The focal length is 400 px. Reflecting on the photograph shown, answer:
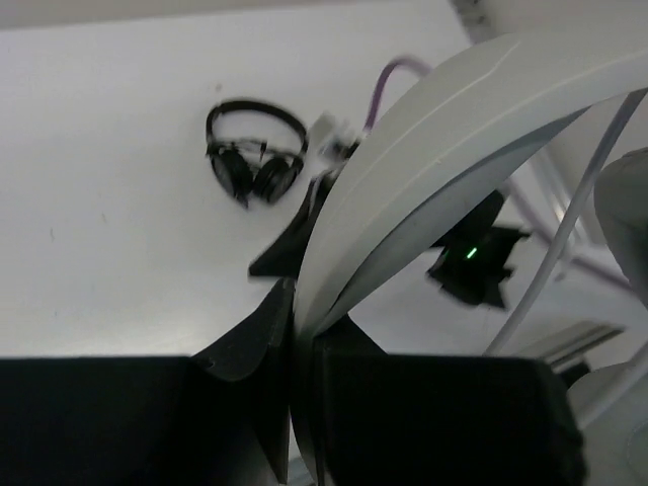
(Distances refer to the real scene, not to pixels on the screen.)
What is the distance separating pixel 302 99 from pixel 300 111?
2.4cm

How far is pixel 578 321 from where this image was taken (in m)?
0.682

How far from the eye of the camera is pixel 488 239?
0.381 metres

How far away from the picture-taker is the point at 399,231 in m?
0.089

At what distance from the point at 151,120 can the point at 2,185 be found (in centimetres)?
20.8

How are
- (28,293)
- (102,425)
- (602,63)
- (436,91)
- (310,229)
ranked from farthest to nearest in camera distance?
(28,293) > (310,229) > (436,91) > (602,63) > (102,425)

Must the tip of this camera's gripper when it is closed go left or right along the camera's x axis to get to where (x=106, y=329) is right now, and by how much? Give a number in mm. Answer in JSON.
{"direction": "left", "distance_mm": 268}

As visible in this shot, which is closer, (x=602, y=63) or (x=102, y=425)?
(x=102, y=425)

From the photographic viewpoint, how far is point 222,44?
65.2 cm

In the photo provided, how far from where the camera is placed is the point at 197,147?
1.945ft

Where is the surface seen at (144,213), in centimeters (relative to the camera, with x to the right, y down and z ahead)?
(-24.9, -4.6, 54.7)

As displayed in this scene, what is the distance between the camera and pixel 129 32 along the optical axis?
0.615 m

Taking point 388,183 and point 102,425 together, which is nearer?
point 102,425

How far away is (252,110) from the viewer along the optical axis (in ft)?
2.065

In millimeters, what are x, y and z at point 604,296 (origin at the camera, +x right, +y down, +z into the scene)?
(227, 40, 318)

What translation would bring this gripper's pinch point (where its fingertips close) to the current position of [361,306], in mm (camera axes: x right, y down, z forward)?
(62, 72, 442)

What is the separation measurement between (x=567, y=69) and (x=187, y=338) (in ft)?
1.718

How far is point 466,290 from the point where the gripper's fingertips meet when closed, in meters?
0.279

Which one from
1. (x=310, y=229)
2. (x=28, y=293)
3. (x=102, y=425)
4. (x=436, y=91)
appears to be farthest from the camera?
(x=28, y=293)

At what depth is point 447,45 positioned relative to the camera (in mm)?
783

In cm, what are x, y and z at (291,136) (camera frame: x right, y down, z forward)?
(-5.3, -17.7, 63.7)

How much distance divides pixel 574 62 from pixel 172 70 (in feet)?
2.168

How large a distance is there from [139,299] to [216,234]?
0.434 ft

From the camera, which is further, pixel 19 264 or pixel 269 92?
pixel 269 92

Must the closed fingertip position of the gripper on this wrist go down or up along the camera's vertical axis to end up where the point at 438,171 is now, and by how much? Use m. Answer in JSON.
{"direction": "up", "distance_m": 0.031}

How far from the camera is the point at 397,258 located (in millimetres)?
93

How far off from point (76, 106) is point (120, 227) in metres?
0.194
